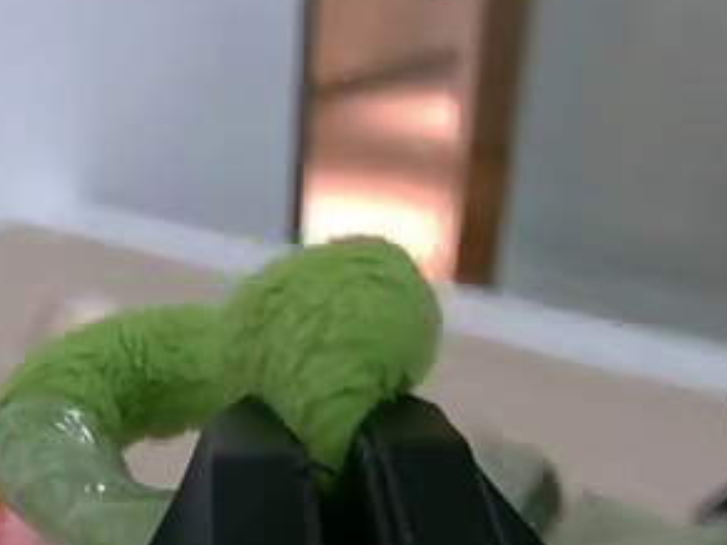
How far into the scene is the green plush keychain at <250, 364>, counting from the camera? (in centimeters)
Answer: Around 9.7 cm.
Quick one: depth of the point at <108, 110>? (in centimeters)
Answer: Around 96.0 cm.
For this image, determine the depth of the point at <412, 436>. (in centimeters)
Answer: Around 7.9 cm.
distance from the point at <95, 466> to the green plush keychain at <250, 364>? (in centimeters)
Answer: Around 3.6 cm.
